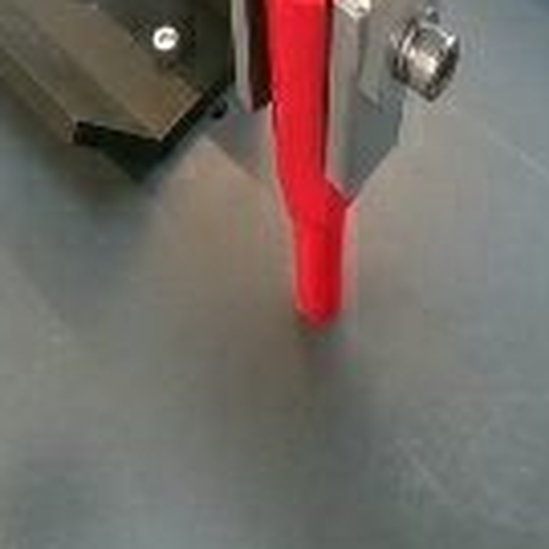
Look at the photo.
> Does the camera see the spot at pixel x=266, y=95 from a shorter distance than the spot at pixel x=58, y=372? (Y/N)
Y
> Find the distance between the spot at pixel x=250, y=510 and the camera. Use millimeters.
It's 180 mm away.
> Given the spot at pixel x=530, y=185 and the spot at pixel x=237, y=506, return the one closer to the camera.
The spot at pixel x=237, y=506.
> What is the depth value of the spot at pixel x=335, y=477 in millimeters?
Approximately 182 mm.
